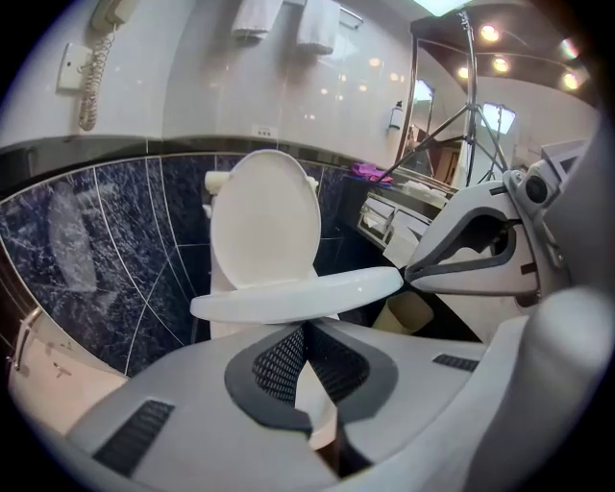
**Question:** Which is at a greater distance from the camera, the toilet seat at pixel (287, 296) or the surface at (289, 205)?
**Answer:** My answer is the surface at (289, 205).

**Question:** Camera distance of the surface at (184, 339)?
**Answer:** Roughly 0.493 m.

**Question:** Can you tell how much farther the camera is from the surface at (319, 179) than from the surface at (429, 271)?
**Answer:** I'd say 0.563 m.

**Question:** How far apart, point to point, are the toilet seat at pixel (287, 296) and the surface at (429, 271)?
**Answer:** 0.102 m

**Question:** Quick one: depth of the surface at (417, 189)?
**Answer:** I'd say 0.576 m.

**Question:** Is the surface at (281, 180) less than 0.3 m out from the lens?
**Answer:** No

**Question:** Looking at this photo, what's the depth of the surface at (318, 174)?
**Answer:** About 0.635 m.

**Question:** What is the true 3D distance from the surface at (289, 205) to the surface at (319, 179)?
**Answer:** Best guess: 0.295 m.

